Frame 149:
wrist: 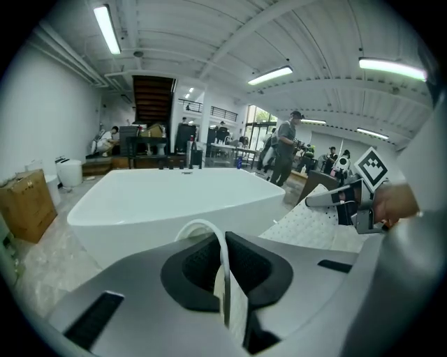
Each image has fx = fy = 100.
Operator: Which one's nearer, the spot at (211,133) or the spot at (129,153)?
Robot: the spot at (129,153)
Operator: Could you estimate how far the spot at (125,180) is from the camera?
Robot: 0.64 metres
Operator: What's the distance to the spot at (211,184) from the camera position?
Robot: 0.89 metres
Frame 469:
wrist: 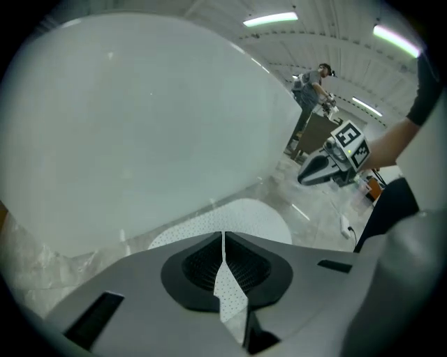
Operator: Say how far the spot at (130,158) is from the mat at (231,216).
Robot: 0.45 metres
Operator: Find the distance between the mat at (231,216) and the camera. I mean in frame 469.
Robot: 0.49 metres
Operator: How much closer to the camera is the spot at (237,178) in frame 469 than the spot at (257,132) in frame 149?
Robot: 4.62 metres
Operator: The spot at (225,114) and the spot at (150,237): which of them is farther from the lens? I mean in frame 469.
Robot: the spot at (150,237)
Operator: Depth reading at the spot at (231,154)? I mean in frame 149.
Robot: 4.03 metres
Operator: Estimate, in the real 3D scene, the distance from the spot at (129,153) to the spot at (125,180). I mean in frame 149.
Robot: 2.13 metres
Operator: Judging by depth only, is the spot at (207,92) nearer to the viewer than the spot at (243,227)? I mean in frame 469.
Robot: yes
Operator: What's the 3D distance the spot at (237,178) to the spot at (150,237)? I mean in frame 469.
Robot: 0.47 metres
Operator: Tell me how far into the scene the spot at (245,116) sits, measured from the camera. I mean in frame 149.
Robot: 5.18 metres
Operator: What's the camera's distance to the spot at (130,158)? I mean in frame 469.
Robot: 0.19 metres
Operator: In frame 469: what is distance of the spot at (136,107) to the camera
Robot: 0.14 metres
